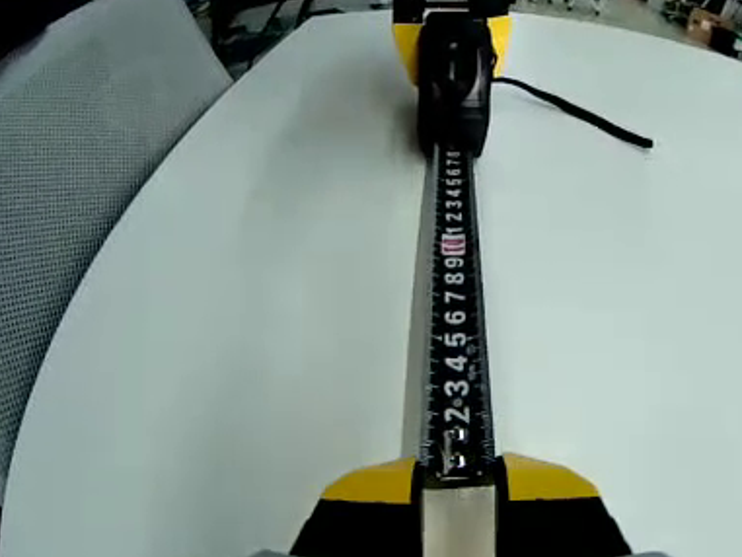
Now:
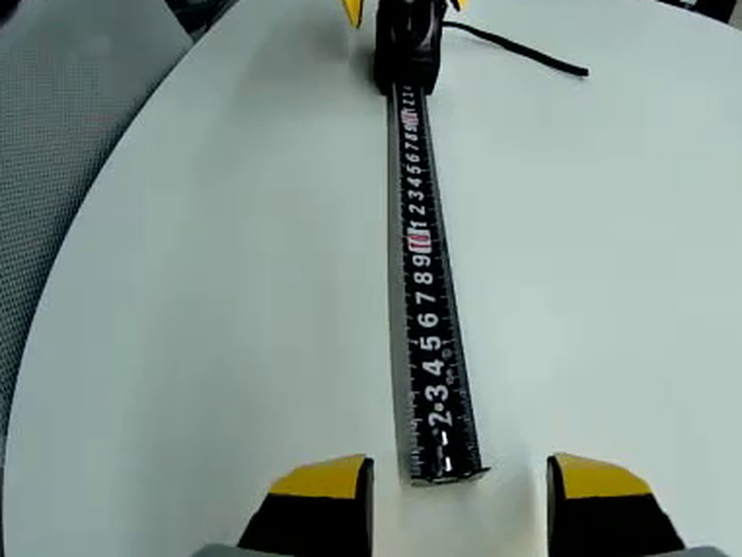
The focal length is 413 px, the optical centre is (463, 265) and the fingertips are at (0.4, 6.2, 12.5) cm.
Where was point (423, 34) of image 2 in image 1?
[469, 86]
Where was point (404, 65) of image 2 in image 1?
[449, 124]
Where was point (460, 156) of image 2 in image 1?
[504, 218]
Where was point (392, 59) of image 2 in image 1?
[434, 118]
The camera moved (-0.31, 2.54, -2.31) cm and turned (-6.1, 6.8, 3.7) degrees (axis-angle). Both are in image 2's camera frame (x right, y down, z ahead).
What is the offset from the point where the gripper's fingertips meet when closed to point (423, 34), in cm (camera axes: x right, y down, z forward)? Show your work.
In image 1: (469, 86)
Lens distortion: too large to triangulate
Depth ≈ 24.3 cm
Right of the camera ≈ -2.7 cm
Down from the camera ≈ -15.4 cm
Offset = (right, down, depth) - fingertips = (-2.7, -15.4, 24.3) - (0.4, 6.2, 12.5) = (-3.1, -21.6, 11.8) cm
Between the fingers? no
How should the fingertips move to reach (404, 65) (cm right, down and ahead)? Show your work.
In image 1: (449, 124)
Lens distortion: too large to triangulate
Depth ≈ 25.3 cm
Right of the camera ≈ -4.0 cm
Down from the camera ≈ -13.5 cm
Offset = (right, down, depth) - fingertips = (-4.0, -13.5, 25.3) - (0.4, 6.2, 12.5) = (-4.4, -19.7, 12.8) cm
Between the fingers? no
